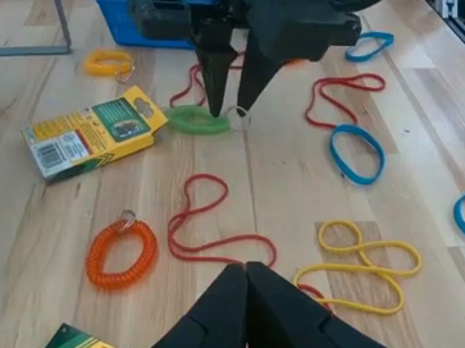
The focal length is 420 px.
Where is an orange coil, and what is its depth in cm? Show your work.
Position in the image: (112, 280)
Opposite edges: (89, 280), (151, 230)
Span in the image = sqrt((151 - 89)^2 + (280 - 230)^2) = 80 px
Actual span ≈ 5.4 cm
Distance = focal length * actual span / span in the image = 420 * 5.4 / 80 = 28.4 cm
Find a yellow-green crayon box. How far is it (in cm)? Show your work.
Position in the image: (92, 136)
Opposite edges: (34, 157), (160, 110)
Span in the image = sqrt((160 - 34)^2 + (157 - 110)^2) = 134 px
Actual span ≈ 11.5 cm
Distance = focal length * actual span / span in the image = 420 * 11.5 / 134 = 36.0 cm
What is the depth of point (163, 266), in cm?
28.3
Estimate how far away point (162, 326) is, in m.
0.254
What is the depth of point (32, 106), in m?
0.409
